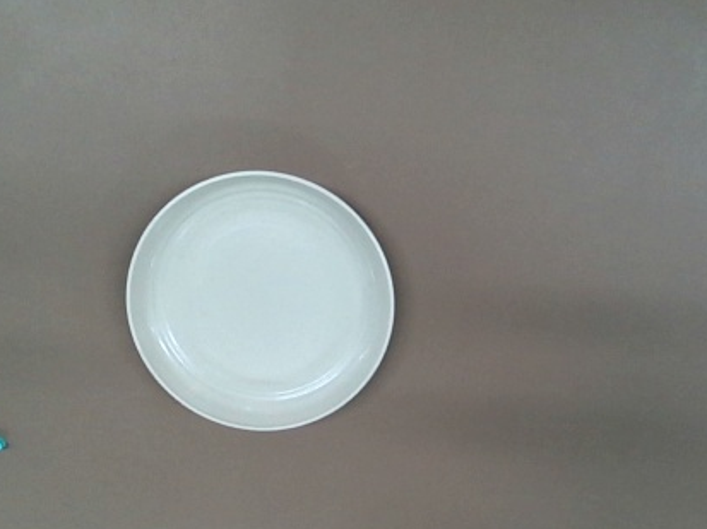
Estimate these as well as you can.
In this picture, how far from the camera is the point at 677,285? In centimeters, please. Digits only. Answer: 50.9
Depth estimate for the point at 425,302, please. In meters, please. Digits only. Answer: 0.513
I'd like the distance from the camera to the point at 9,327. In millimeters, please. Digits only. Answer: 519
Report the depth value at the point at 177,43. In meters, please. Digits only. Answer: 0.480
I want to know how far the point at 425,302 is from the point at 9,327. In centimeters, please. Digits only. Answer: 33.2
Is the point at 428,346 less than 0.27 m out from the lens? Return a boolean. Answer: False
